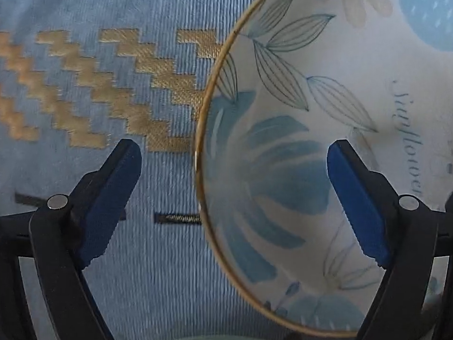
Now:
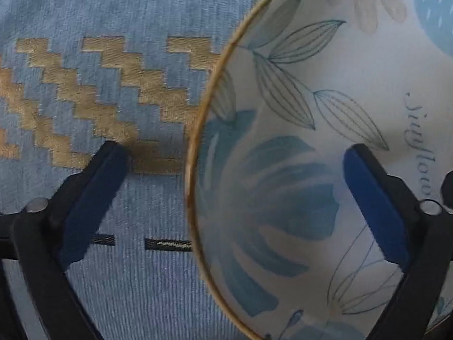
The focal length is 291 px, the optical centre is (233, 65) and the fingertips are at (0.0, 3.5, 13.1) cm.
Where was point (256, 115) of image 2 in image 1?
[255, 95]
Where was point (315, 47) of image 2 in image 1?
[308, 38]
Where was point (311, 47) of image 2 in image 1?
[304, 37]
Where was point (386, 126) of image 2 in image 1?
[374, 110]
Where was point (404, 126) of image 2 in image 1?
[391, 111]
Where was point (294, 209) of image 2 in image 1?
[291, 184]
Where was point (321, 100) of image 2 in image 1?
[314, 85]
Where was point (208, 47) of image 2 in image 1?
[213, 39]
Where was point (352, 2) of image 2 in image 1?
out of view
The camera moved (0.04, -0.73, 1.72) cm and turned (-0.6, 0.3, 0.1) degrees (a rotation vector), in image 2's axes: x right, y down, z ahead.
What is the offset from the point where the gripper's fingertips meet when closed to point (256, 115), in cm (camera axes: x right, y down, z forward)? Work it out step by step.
Match in image 1: (255, 95)
Lens distortion: small
Without the rotation = (255, 95) rotated by (0.6, -0.3, -0.1) degrees = (253, 92)
Disparity in y = 92 - 115 = -23 px
Pixels from centre = 92 - 65 = 27 px
Depth = (focal length * move down - pixels from centre * move ahead) / disparity = (291 * (-0.73) - 27 * 1.72) / (-23) = (-212.43 - 46.44) / (-23) = -258.87 / (-23) = 11.3 cm
Right of the camera = (x - centre x) * depth / focal length = (256 - 233) * 11.3 / 291 = 0.9 cm
Down from the camera = (y - centre y) * depth / focal length = (115 - 65) * 11.3 / 291 = 1.9 cm
Offset = (right, down, depth) - fingertips = (0.9, 1.9, 11.3) - (0.0, 3.5, 13.1) = (0.9, -1.6, -1.8) cm
Would closing now pinch that exact spot? no
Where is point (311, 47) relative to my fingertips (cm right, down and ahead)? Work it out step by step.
Match in image 1: (304, 37)
Lens distortion: small
Without the rotation = (304, 37) rotated by (0.6, -0.3, -0.1) degrees = (302, 34)
Disparity in y = 34 - 47 = -13 px
Pixels from centre = 34 - 65 = -31 px
Depth = (focal length * move down - pixels from centre * move ahead) / disparity = (291 * (-0.73) - (-31) * 1.72) / (-13) = (-212.43 - (-53.32)) / (-13) = -159.11 / (-13) = 12.2 cm
Right of the camera = (x - centre x) * depth / focal length = (311 - 233) * 12.2 / 291 = 3.3 cm
Down from the camera = (y - centre y) * depth / focal length = (47 - 65) * 12.2 / 291 = -0.8 cm
Offset = (right, down, depth) - fingertips = (3.3, -0.8, 12.2) - (0.0, 3.5, 13.1) = (3.3, -4.3, -0.9) cm
Would closing now pinch that exact spot? no
